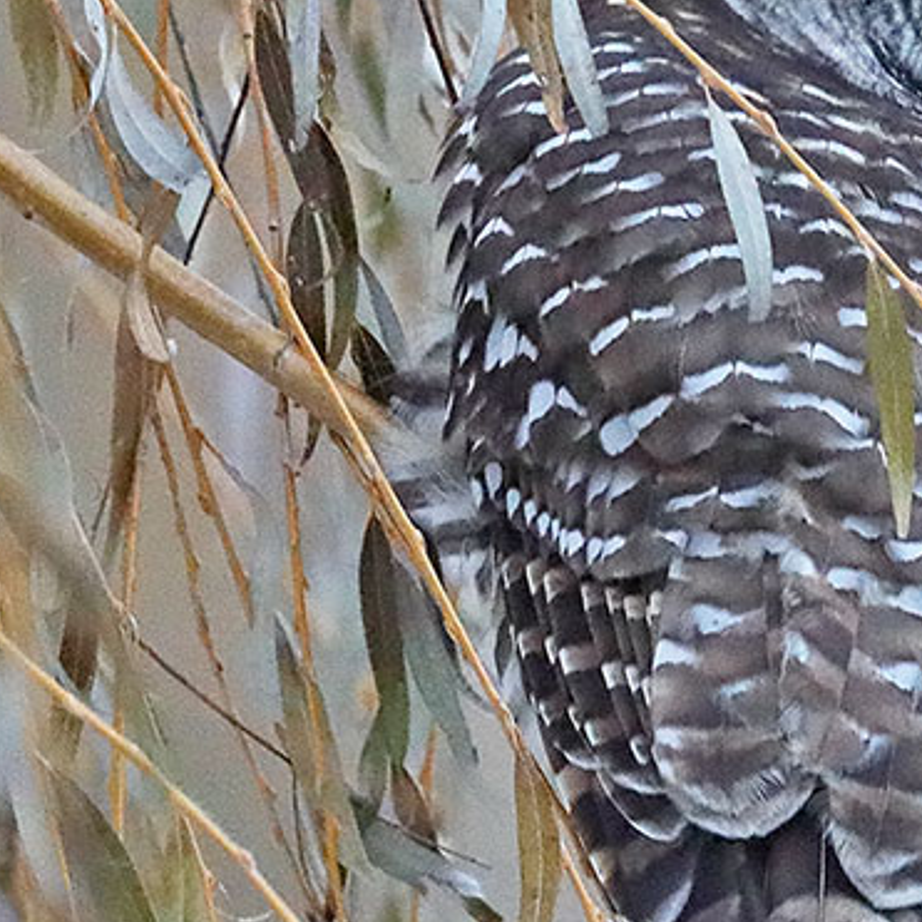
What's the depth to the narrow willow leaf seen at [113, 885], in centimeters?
111.0 cm from the camera.
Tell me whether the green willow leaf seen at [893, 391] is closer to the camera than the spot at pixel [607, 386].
Yes.
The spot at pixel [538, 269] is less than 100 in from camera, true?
Yes.
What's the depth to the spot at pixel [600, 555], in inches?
About 56.4 in from the camera.
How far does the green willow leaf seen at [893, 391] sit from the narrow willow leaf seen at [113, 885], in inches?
Roughly 9.2 in.
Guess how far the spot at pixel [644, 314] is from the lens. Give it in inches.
Around 57.6 in.
